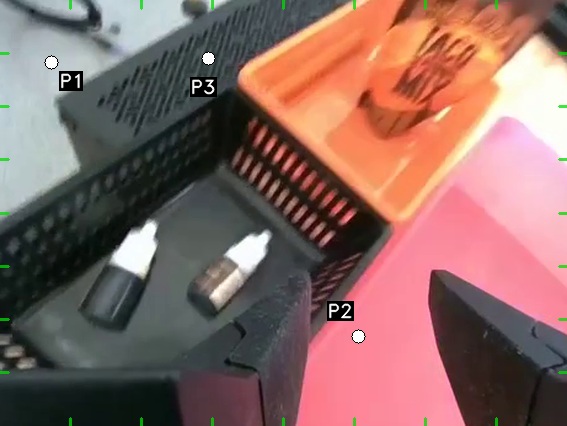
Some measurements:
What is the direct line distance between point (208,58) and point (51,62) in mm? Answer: 804 millimetres
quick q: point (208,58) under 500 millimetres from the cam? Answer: no
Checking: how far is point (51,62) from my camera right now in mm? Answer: 1195 millimetres
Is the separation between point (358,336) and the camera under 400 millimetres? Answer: yes
